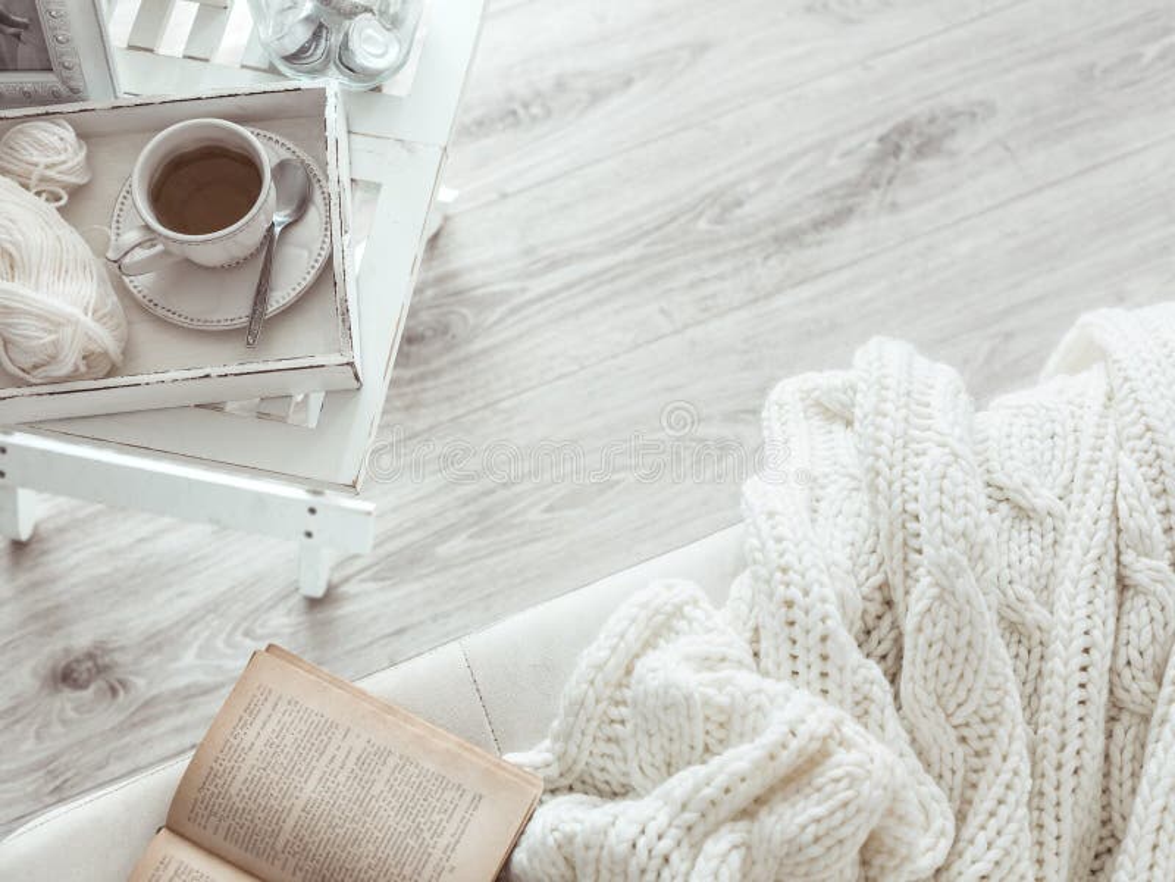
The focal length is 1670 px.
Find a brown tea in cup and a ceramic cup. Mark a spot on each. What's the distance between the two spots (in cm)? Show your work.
Brown tea in cup: at (206, 190), depth ~ 113.0 cm
Ceramic cup: at (179, 244), depth ~ 109.6 cm
Offset across the image ~ 4.2 cm
Depth offset = 113.0 - 109.6 = 3.4 cm
Distance = sqrt(offset across the image**2 + depth offset**2) = sqrt(4.2**2 + 3.4**2) = 5.4 cm
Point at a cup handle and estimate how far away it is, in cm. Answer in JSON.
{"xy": [140, 260], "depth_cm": 111.3}
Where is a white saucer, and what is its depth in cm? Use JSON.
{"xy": [237, 281], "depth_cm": 114.6}
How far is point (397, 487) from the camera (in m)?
1.551
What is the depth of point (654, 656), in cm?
111.0
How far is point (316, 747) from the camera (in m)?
1.149
